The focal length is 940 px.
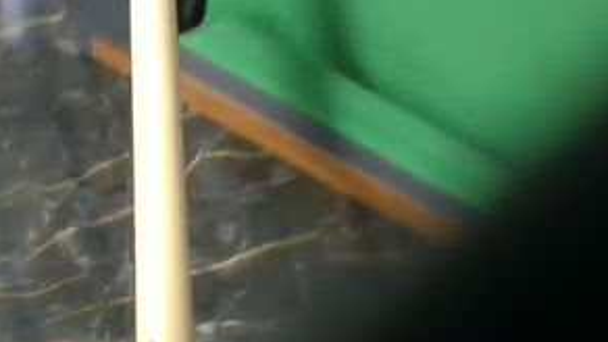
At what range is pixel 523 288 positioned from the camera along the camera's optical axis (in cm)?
43.3

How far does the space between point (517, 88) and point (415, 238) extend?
8.4cm

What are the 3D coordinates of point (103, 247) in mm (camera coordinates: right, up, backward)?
(-88, -33, -405)

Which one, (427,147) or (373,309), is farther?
(373,309)

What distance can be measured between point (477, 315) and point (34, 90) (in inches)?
8.69

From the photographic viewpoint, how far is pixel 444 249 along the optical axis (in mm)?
433

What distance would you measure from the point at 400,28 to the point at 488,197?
74 millimetres

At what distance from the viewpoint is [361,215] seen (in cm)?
42.6

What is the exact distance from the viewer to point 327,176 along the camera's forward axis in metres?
0.410

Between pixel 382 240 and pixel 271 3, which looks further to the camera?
pixel 382 240

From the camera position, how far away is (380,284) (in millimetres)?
426

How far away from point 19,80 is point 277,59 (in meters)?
0.125

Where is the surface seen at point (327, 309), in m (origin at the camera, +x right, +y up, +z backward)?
(0.010, -0.061, -0.420)

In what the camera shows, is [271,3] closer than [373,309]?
Yes

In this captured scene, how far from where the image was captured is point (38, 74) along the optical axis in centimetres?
40.4

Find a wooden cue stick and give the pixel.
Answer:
(161, 140)

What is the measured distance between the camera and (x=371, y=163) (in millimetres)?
357

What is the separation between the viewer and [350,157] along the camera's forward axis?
0.355 meters
